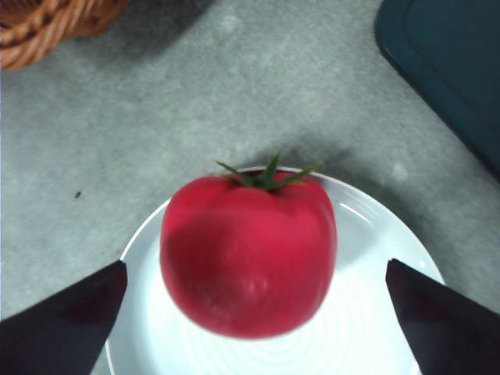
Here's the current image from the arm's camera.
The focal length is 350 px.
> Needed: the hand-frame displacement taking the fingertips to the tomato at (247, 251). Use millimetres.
Left 4 mm / up 7 mm / forward 0 mm
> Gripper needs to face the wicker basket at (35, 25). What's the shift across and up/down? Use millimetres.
Left 88 mm / up 81 mm
